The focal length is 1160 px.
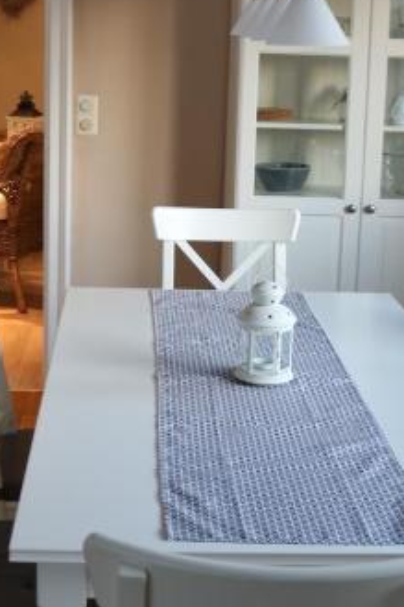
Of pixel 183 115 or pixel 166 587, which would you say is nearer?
pixel 166 587

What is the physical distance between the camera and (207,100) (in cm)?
423

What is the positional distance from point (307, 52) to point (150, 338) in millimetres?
1646

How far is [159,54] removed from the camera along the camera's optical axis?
4187mm

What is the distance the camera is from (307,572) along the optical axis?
1301mm

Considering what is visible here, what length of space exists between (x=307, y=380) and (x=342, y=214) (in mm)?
1681

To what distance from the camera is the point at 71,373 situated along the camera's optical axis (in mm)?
2401

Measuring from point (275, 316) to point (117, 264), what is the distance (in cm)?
210

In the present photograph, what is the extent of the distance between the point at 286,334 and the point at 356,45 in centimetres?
175

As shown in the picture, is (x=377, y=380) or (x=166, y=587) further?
(x=377, y=380)

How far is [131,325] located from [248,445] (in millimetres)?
779

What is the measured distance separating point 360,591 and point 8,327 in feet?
13.9

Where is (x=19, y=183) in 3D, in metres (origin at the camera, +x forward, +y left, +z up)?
(5.60, 0.89, 0.58)

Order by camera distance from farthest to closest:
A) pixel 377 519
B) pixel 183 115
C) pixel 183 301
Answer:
pixel 183 115 → pixel 183 301 → pixel 377 519

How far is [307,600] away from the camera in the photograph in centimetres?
132

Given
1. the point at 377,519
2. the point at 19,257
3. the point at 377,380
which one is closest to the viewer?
the point at 377,519

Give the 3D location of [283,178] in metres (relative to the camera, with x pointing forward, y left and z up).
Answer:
(4.00, -0.28, 0.43)

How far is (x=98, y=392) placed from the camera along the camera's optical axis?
229 centimetres

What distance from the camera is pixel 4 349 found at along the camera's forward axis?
5.03 meters

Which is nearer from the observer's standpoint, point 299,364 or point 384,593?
point 384,593

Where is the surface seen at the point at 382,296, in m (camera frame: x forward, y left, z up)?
(3.18, -0.49, 0.02)

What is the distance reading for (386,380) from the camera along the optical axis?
244 cm

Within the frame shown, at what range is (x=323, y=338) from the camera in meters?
2.73
